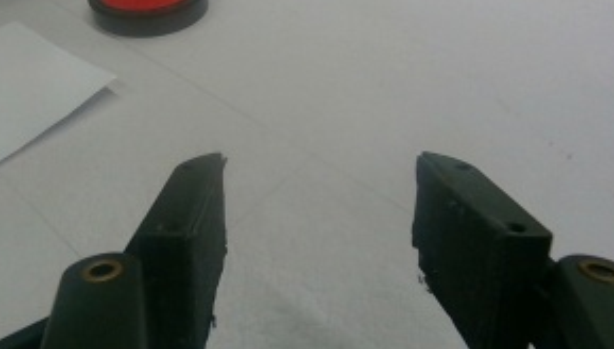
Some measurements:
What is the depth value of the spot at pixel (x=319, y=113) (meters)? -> 0.211 meters or so.
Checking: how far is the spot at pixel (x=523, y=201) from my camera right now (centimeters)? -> Its depth is about 18.0 centimeters.
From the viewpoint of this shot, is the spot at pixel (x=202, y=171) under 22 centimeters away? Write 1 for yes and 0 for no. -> 1
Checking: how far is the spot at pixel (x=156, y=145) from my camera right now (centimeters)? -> Somewhere near 19.2 centimeters.
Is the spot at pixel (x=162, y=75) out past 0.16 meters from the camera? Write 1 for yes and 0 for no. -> 1
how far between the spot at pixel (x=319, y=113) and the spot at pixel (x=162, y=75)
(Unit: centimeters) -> They're about 8.2 centimeters apart.
